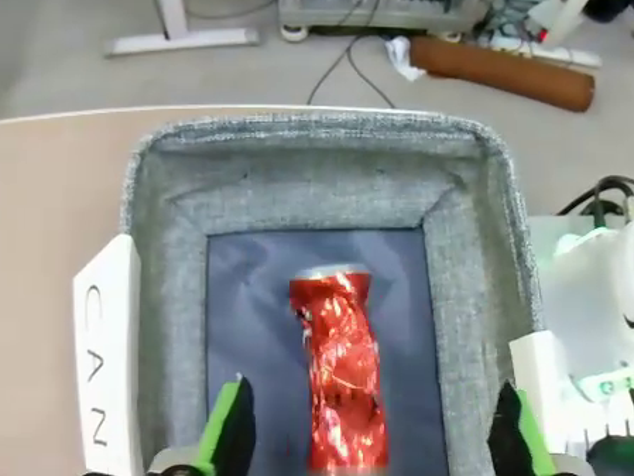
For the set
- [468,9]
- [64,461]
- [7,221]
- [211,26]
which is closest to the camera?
[64,461]

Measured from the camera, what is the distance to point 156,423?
0.940ft

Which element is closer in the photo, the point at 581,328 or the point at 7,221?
the point at 7,221

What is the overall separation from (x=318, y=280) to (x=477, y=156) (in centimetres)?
12.9

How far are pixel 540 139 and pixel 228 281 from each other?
1.457m

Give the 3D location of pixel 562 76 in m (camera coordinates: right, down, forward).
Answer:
(0.830, -0.566, 1.559)

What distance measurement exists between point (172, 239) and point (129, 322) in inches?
4.30

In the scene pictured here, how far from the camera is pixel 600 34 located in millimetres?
1745

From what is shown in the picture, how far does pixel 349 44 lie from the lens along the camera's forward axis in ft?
5.218

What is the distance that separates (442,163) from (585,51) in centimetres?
179.7

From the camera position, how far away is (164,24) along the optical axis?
4.686ft

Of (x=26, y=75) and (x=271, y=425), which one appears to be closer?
(x=271, y=425)

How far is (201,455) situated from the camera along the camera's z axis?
105 mm

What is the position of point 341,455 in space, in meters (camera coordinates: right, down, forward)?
(0.013, 0.122, 0.269)

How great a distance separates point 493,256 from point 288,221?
14.2 centimetres

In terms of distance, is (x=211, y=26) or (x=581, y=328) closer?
(x=581, y=328)

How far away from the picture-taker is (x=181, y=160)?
30.6cm

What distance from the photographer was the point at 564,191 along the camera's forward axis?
4.823ft

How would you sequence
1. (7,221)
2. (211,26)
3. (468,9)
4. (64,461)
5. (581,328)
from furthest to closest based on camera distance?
1. (211,26)
2. (468,9)
3. (581,328)
4. (7,221)
5. (64,461)

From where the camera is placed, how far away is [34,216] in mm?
364

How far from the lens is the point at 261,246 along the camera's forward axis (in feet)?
1.178

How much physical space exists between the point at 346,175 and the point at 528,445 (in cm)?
25.6

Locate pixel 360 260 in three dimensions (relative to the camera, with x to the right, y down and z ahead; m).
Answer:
(0.031, 0.016, 0.362)
